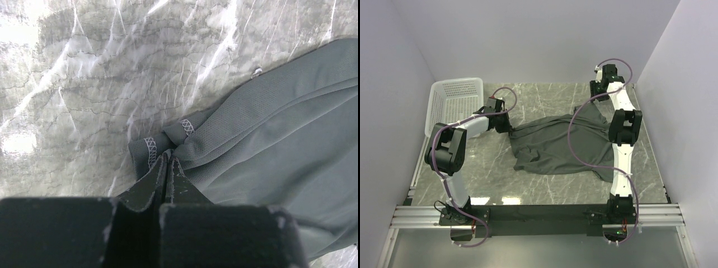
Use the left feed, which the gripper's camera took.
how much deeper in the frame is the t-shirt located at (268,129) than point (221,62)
3.1 cm
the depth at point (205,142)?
16.6 cm
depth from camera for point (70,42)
12.3 cm
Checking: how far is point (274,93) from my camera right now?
18.2 cm
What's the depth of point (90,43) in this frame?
12.7 cm
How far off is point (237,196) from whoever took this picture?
23.0 cm
